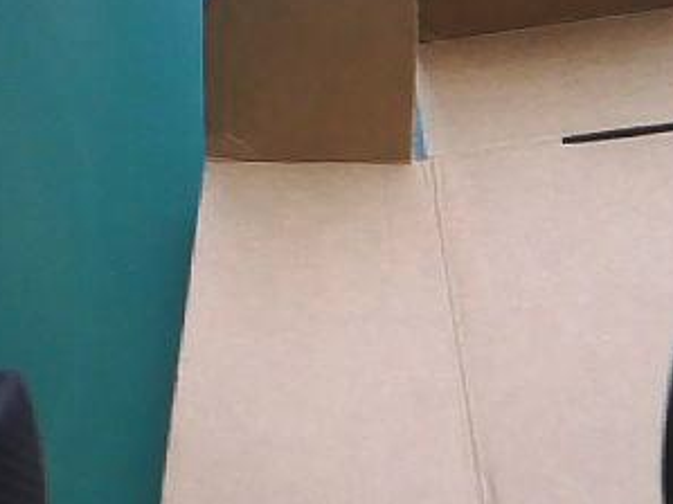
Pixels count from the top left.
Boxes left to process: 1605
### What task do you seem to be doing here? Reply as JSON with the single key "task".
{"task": "possibly handling or folding a cardboard box, though the exact step is unclear"}

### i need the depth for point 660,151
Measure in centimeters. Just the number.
46.1

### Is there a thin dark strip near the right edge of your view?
Yes, there is.

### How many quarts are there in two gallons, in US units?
Eight quarts

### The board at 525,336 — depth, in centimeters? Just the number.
39.6

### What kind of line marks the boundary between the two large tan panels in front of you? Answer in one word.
Crease

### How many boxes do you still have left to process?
I have 1605 boxes left to process.

